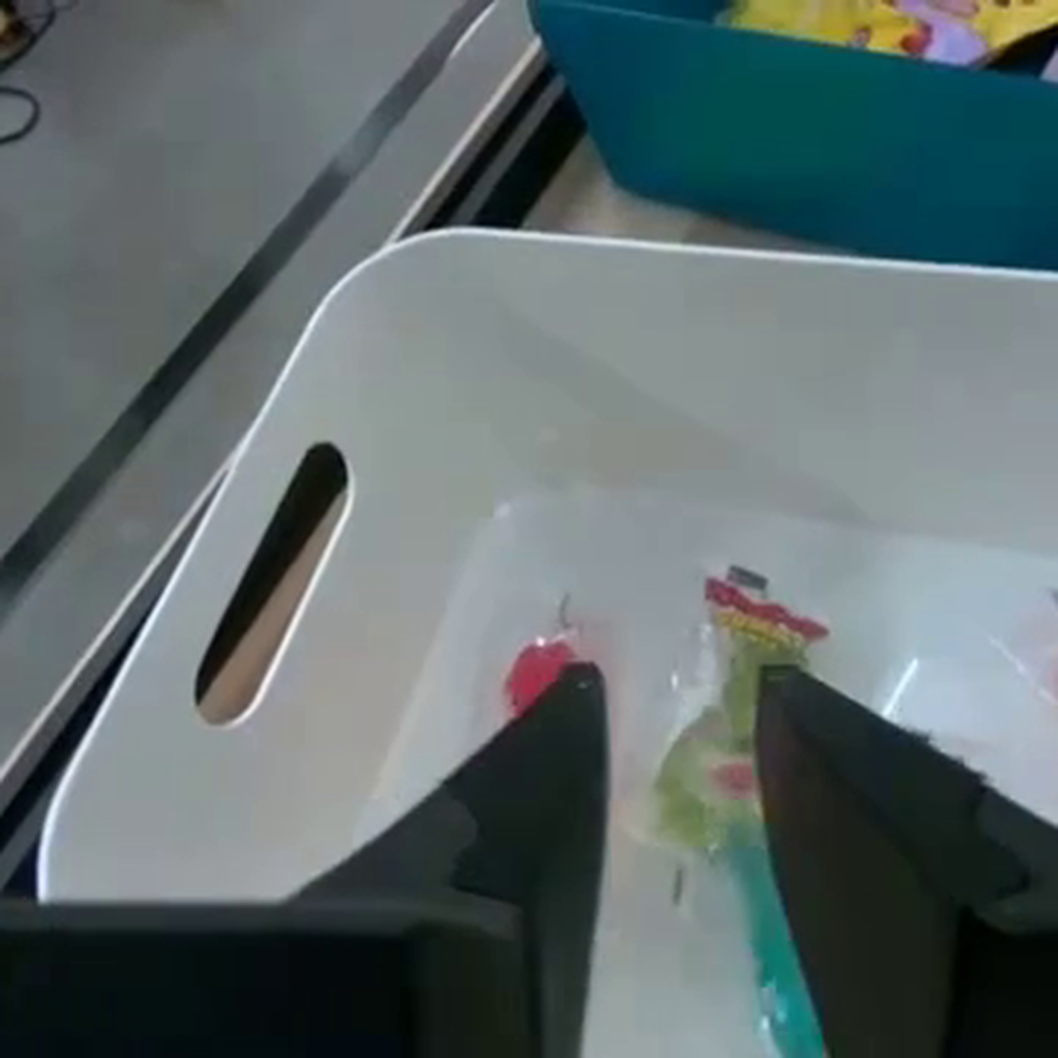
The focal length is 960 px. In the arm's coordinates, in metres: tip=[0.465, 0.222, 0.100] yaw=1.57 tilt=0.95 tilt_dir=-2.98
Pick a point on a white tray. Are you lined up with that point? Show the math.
White tray: pixel (386, 386)
Spot straight below the gripper: (754, 891)
Gap right in the picture ≈ -0.060 m
Gap up in the picture ≈ 0.086 m
Picture right, in the arm's axes = (cos(yaw), sin(yaw)) = (cos(1.57), sin(1.57)) = (0.001, 1.000)
Picture up, in the arm's axes = (-sin(yaw), cos(yaw)) = (-1.000, 0.001)
Move = gap right · picture right + gap up · picture up = -0.060 · (0.001, 1.000) + 0.086 · (-1.000, 0.001) = (-0.086, -0.060) m
Target = tip + move = (0.465, 0.222) + (-0.086, -0.060) = (0.379, 0.162) m
Distance to move = √((-0.086)² + (-0.060)²) = 0.105 m
Lined up (within 0.02 m)? 0.105 ≥ 0.02, so no
